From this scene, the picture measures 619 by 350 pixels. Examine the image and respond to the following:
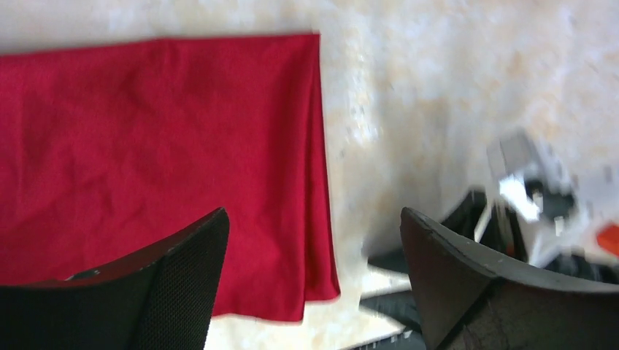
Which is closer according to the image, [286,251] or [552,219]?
[552,219]

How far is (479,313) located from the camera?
3.06 inches

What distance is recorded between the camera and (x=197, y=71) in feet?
0.68

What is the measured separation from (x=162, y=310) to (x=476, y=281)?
82mm

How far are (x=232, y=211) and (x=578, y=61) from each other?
0.33 metres

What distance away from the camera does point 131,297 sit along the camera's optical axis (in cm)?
7.0

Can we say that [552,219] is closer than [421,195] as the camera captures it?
Yes

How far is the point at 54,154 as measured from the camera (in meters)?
0.21

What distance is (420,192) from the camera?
291 millimetres

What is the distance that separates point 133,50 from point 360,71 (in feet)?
0.50

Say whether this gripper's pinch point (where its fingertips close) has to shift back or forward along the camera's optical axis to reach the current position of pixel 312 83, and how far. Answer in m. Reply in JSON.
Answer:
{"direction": "forward", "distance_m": 0.078}

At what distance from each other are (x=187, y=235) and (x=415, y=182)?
224mm

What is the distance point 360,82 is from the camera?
0.781 ft

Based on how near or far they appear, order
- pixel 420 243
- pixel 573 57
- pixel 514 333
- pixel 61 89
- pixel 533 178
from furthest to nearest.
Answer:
pixel 573 57 > pixel 61 89 > pixel 533 178 > pixel 420 243 > pixel 514 333

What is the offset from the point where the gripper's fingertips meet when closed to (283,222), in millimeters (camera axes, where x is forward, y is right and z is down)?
(116, -26, 20)

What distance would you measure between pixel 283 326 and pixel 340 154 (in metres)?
0.19

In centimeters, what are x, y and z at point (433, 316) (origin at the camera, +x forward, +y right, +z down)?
(10.7, 4.1, 4.9)

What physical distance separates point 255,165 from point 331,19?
118mm

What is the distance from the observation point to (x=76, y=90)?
19.6cm

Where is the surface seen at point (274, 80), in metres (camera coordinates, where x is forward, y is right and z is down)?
(0.220, -0.028, -0.066)

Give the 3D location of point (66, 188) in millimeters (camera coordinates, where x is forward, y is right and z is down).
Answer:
(218, -174, 9)

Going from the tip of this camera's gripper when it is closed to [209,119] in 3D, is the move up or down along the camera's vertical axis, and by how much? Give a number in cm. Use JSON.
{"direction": "up", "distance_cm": 5.8}

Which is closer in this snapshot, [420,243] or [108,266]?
[108,266]

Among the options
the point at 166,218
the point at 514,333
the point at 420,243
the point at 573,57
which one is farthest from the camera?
the point at 573,57

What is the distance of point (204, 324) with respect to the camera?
0.12 m

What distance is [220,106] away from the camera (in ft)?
0.72

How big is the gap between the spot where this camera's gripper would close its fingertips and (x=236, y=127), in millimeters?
110
